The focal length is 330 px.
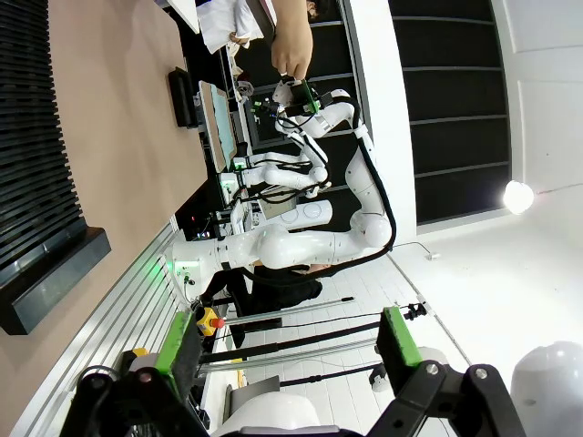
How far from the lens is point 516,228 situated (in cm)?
494.0

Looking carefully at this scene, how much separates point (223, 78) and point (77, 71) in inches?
117.61

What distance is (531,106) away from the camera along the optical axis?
4.301 m

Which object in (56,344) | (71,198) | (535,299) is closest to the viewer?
(56,344)

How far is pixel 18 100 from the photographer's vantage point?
0.229 meters

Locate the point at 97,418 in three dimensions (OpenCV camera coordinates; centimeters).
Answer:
(-6.0, 6.0, 7.7)

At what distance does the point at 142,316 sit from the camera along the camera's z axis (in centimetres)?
76.2

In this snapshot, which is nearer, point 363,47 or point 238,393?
point 238,393

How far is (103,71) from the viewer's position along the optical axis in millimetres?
451

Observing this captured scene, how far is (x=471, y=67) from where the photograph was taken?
15.407 ft

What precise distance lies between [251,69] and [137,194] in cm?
485.6

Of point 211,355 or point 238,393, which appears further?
point 238,393

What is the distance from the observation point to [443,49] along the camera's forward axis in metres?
4.596

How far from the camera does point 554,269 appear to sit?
3.609 meters

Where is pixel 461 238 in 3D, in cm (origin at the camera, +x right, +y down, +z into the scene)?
(294.0, 25.0, 518.4)

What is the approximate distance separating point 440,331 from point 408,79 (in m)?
3.840

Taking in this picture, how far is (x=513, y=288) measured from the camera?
3.636m

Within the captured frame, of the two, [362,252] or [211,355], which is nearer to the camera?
[211,355]

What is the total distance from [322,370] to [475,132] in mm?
4722

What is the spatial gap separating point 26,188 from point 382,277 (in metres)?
4.823

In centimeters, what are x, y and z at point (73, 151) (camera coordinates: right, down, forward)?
(-28.6, -9.5, 36.1)

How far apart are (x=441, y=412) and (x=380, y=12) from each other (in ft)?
17.579

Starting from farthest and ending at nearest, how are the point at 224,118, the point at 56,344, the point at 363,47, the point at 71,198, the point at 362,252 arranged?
the point at 363,47, the point at 224,118, the point at 362,252, the point at 71,198, the point at 56,344
